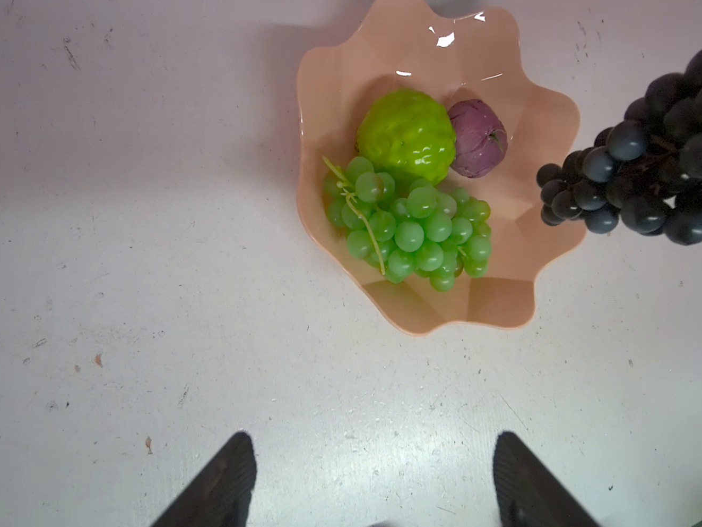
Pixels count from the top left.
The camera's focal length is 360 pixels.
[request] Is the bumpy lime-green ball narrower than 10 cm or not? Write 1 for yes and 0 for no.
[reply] 1
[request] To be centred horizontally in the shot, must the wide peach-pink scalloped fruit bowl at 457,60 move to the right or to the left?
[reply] left
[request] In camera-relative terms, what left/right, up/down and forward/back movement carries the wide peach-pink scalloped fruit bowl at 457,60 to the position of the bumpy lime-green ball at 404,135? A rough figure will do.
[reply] left by 5 cm, down by 8 cm, back by 6 cm
